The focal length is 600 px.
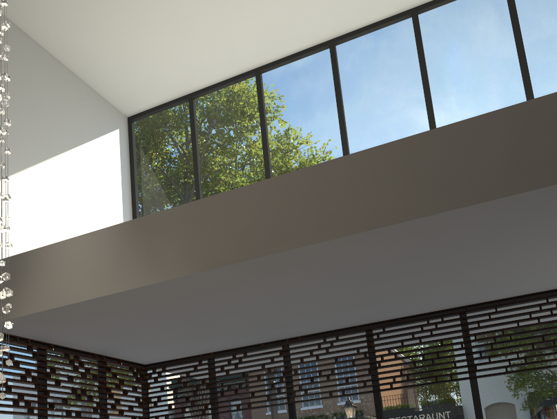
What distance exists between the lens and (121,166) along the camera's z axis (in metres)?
7.32

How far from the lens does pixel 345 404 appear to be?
5.47 m

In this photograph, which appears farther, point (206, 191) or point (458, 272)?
point (206, 191)

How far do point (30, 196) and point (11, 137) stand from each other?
0.54m

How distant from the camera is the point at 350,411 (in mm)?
5425

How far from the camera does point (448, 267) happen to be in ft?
14.0

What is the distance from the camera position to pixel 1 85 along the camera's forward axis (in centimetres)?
374

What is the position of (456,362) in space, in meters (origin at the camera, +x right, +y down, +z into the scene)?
(1.59, 1.34, 5.19)

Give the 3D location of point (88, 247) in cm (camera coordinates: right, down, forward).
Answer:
(-136, 26, 430)

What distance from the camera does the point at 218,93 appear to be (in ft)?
24.2

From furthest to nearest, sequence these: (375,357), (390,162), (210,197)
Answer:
(375,357) > (210,197) > (390,162)

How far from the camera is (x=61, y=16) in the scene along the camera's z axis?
626cm

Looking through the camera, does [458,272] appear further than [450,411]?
No

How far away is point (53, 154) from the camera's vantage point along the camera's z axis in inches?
244

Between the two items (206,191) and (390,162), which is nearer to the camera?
(390,162)

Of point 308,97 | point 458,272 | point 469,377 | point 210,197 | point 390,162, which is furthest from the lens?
point 308,97

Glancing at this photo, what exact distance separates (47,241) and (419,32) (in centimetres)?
420

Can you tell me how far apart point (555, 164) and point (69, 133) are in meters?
4.93

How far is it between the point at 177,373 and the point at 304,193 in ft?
10.8

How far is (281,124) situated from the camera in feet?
22.6

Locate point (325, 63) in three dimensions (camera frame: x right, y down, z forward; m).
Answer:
(0.49, -1.49, 6.93)

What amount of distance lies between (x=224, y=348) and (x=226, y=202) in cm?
253

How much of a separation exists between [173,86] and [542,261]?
15.3 ft
